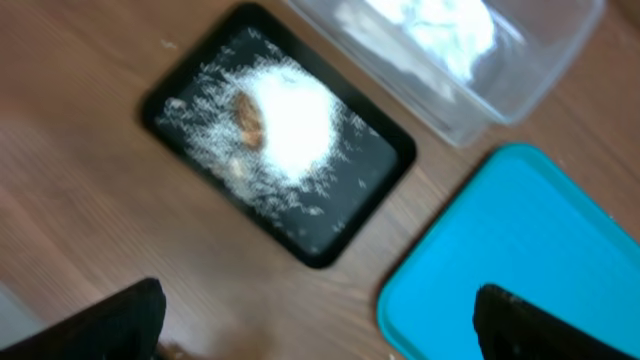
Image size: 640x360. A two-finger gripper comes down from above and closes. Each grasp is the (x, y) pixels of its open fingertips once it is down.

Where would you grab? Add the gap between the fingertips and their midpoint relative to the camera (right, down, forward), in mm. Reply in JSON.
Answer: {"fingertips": [[226, 124], [270, 121]], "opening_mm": 49, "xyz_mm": [-84, -67, 376]}

